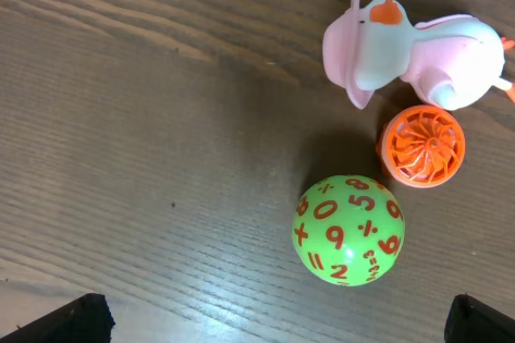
Input: If the photo were rotated 180 degrees, which side would the ball end up on, right or left?
Output: left
Input: Which piece, right or left, would the ball land in if the picture were sliced top to bottom at a point between the pink-white duck toy and the ball?
Output: left
